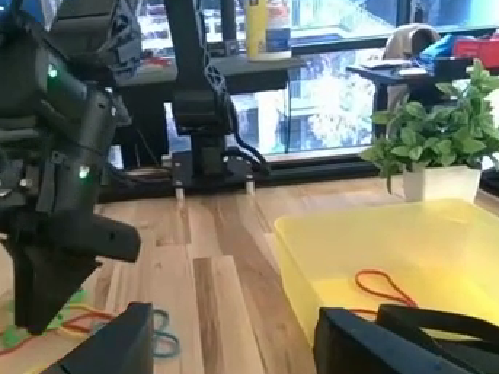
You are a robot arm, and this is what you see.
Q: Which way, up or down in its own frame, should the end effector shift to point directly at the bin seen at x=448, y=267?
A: down
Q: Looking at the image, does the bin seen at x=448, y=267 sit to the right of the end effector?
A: yes
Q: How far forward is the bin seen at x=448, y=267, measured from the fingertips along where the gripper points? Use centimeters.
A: 31.9
